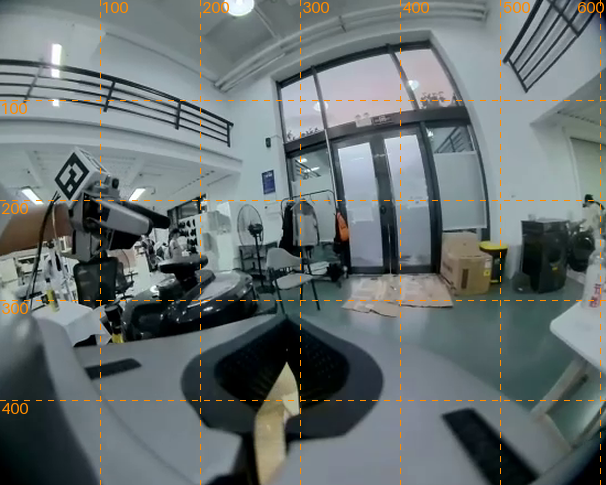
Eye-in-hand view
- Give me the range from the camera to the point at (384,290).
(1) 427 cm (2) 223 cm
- (2)
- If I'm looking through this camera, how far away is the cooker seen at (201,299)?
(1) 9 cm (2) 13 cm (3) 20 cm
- (3)
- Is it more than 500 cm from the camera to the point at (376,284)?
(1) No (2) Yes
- (1)
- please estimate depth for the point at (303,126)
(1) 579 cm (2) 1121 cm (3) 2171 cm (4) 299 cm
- (4)
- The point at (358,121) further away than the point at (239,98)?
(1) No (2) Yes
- (1)
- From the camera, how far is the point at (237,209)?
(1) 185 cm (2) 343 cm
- (2)
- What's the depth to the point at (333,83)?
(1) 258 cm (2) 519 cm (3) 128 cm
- (1)
